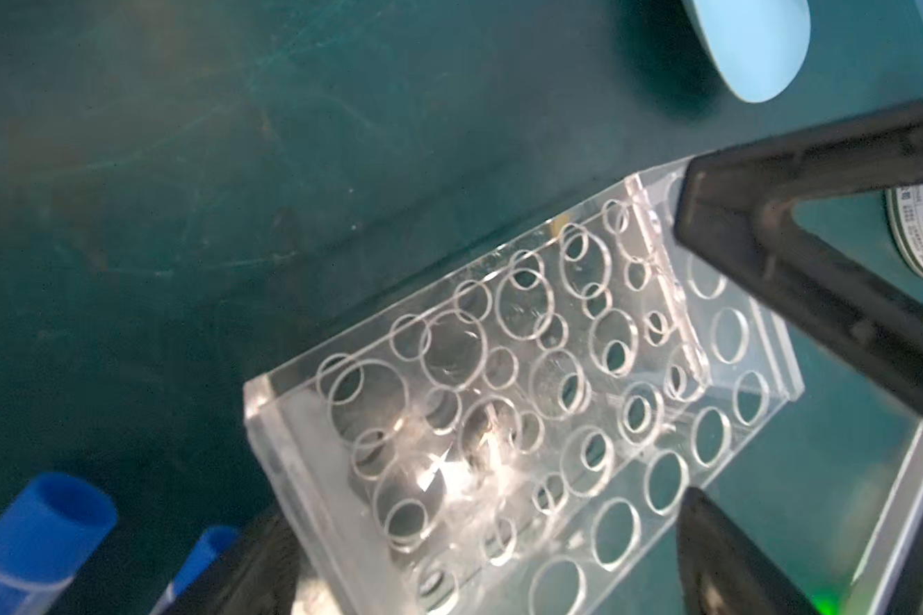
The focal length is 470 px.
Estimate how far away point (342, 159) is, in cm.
11.2
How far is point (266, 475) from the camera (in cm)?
10.1
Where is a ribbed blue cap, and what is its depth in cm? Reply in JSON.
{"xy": [60, 516], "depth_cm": 8.2}
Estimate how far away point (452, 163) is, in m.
0.13
